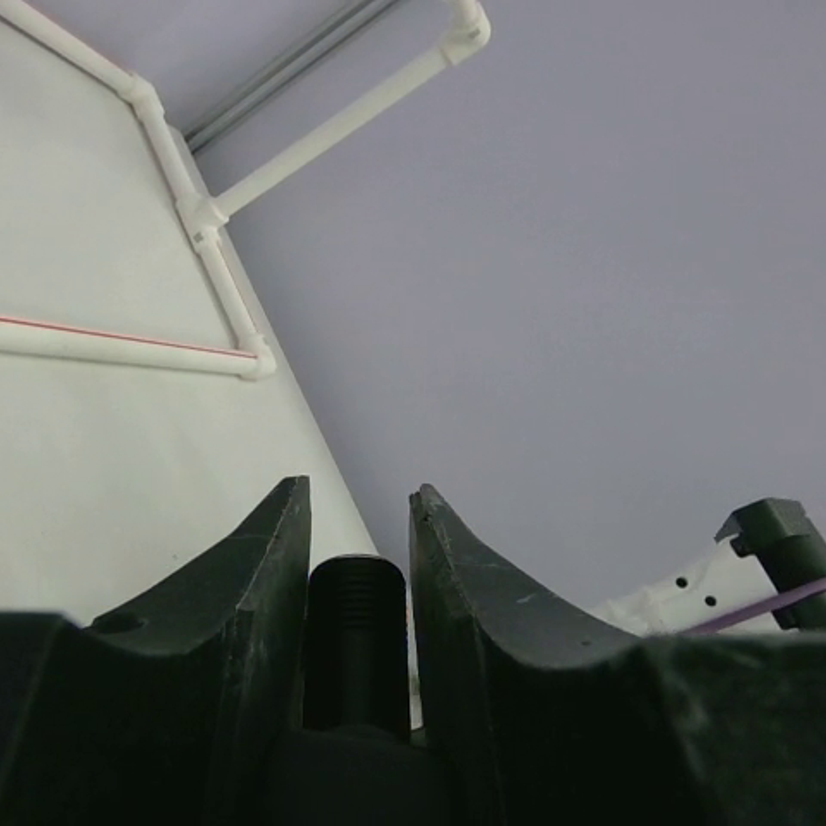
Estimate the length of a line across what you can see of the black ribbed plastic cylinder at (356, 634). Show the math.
Actual span ≈ 3.1 cm
Edge pixels: (356, 556), (356, 725)
Span in the image = 725 - 556 = 169 px
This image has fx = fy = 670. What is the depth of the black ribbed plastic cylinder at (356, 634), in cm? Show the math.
Distance from the camera = focal length · actual span / span in the image = 670 · 3.1 / 169 = 12.3 cm
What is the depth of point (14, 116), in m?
0.59
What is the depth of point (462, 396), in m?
0.85
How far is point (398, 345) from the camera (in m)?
0.88
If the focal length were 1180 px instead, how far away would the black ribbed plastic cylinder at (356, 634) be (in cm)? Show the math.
Distance from the camera = focal length · actual span / span in the image = 1180 · 3.1 / 169 = 21.6 cm
